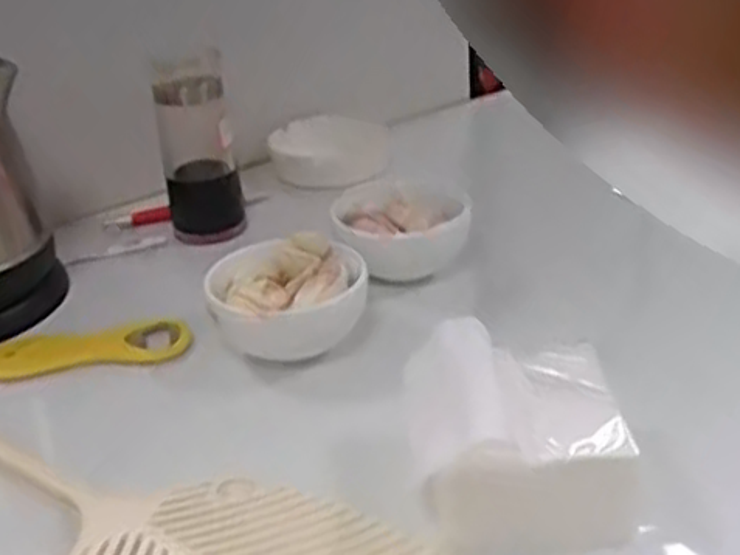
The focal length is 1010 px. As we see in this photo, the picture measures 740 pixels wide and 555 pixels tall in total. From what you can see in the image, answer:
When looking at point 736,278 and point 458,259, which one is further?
point 458,259

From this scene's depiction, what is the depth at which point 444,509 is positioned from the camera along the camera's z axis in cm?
45.7

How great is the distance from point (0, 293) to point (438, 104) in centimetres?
49.0

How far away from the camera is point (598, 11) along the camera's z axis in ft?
3.319

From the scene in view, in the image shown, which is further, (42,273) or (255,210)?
(255,210)

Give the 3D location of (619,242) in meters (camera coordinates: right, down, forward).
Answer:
(0.169, -0.024, 0.694)

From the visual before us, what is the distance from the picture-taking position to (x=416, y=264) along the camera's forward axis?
68.8 centimetres

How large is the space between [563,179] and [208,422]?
303mm

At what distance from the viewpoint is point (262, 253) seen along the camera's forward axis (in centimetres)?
64.7

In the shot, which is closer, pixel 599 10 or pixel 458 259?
pixel 458 259

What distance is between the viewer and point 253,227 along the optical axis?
0.819 meters

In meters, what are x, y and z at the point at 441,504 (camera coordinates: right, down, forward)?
(0.032, 0.103, 0.459)

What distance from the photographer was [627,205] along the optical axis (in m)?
0.706

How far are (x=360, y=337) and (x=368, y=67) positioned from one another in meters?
0.402

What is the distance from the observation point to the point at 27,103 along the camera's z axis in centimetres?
70.6

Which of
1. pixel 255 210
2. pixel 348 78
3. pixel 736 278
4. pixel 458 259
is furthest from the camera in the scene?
pixel 348 78

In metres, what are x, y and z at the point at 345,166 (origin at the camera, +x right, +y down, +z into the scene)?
(-0.022, -0.099, 0.907)

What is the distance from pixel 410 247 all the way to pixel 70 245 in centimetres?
28.7

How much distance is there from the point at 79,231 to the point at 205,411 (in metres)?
0.220

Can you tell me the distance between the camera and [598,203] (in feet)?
2.328

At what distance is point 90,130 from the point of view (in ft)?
2.540

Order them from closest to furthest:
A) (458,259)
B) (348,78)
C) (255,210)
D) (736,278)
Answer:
(736,278) → (458,259) → (255,210) → (348,78)

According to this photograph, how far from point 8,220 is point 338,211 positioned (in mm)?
233
